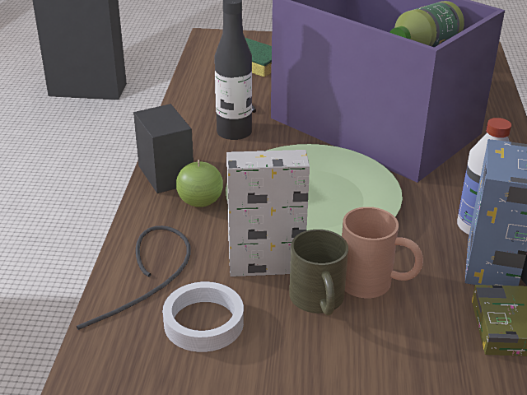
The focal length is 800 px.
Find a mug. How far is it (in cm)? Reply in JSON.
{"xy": [318, 277], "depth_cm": 96.6}
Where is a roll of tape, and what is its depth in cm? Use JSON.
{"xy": [207, 336], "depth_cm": 93.1}
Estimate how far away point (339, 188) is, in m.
1.216
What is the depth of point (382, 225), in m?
1.030
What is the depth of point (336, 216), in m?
1.158
